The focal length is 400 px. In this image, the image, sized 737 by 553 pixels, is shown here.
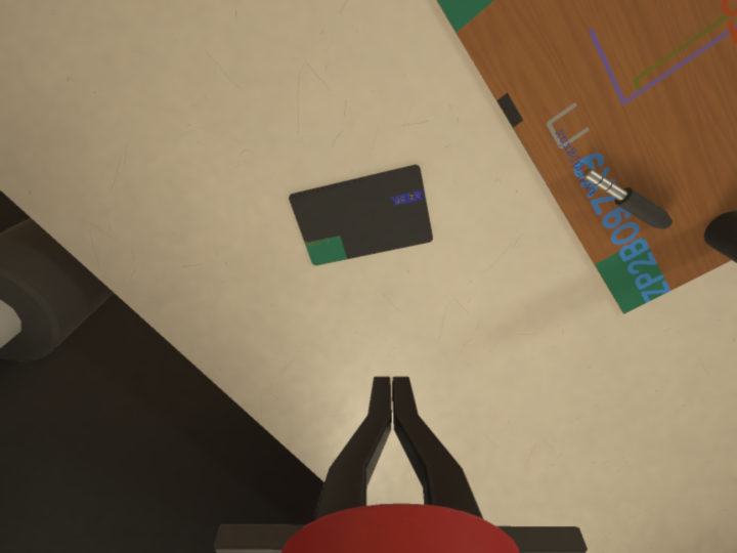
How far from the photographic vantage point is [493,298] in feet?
0.971

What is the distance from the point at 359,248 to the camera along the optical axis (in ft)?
0.911

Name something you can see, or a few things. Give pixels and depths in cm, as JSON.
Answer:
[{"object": "card", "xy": [363, 215], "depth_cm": 26.5}, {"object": "plug", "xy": [632, 201], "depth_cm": 24.2}]

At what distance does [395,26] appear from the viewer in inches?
8.34

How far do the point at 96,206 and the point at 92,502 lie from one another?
0.262 meters

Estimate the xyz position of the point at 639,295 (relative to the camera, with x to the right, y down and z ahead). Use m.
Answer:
(0.193, 0.014, 0.289)

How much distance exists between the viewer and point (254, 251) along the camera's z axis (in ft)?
0.926

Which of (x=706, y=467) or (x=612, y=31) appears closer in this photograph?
(x=612, y=31)

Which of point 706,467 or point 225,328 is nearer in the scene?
point 225,328

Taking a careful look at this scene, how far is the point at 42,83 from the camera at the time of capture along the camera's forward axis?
0.231 meters

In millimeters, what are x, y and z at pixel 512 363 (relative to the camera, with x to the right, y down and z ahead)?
(116, 70, 327)

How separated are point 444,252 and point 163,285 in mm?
206

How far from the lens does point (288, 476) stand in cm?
57.3

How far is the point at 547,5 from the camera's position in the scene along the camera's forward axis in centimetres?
20.4

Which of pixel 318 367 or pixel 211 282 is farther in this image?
pixel 318 367

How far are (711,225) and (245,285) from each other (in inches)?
12.33

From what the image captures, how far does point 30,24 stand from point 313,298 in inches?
8.78

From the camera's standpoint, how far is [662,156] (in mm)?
240
